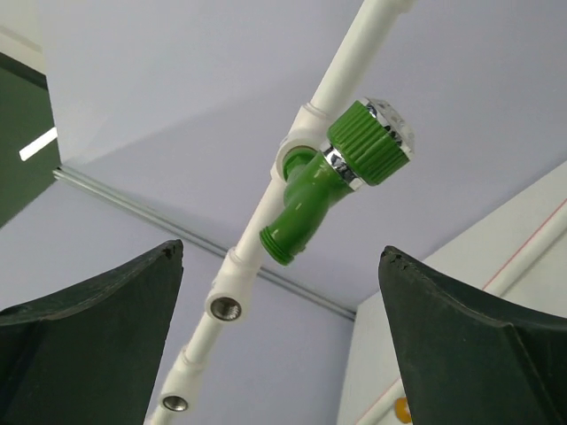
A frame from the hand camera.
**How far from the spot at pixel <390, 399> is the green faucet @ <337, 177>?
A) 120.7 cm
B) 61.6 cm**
B

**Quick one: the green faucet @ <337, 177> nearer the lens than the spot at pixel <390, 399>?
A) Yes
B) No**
A

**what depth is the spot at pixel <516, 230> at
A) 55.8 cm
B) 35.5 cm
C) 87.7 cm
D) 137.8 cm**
A

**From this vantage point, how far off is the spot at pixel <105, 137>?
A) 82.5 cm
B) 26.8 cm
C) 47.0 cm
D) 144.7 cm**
A

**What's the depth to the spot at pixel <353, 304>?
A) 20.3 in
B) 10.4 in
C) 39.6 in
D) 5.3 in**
C

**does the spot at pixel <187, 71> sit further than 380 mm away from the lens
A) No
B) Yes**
B

